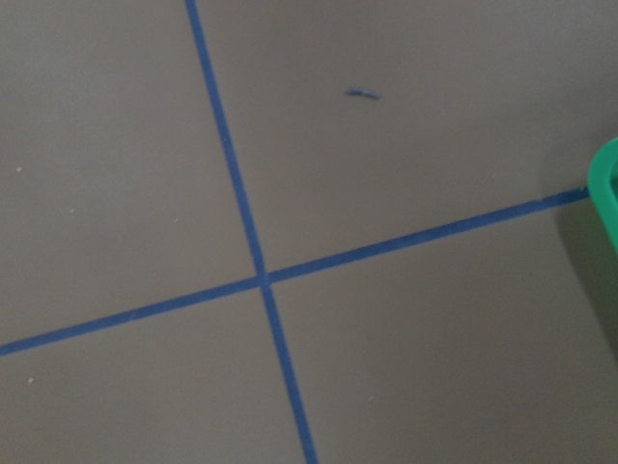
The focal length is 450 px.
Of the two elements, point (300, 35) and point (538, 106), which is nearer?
point (538, 106)

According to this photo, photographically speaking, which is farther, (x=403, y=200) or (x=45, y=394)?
(x=45, y=394)

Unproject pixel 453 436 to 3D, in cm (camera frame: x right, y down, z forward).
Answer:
(11.3, 15.8, 35.0)

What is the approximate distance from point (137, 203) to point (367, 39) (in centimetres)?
25.3

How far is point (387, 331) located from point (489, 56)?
0.241 metres

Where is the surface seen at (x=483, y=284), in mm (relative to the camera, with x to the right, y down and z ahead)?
(139, 41, 359)

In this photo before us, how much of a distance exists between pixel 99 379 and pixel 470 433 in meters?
0.320

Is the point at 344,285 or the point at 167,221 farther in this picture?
the point at 167,221

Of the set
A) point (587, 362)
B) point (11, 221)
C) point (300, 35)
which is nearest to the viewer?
point (587, 362)

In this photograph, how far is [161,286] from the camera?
1.320 ft

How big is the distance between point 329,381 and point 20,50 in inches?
17.52

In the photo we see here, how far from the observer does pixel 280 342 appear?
380 millimetres

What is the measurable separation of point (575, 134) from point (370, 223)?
175 millimetres

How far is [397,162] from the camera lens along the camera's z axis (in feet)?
1.239

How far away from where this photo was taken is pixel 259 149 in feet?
1.307

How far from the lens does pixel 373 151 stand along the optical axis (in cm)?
38.2

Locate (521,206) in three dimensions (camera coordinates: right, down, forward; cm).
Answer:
(17.0, -2.2, 35.7)

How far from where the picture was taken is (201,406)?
0.386 metres

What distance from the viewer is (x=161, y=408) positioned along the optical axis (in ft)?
1.285

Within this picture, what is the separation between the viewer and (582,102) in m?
0.354

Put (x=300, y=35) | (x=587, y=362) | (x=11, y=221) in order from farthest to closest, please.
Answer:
(x=11, y=221) > (x=300, y=35) > (x=587, y=362)

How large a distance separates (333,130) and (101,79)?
23.3cm

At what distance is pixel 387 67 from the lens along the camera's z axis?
0.383 metres
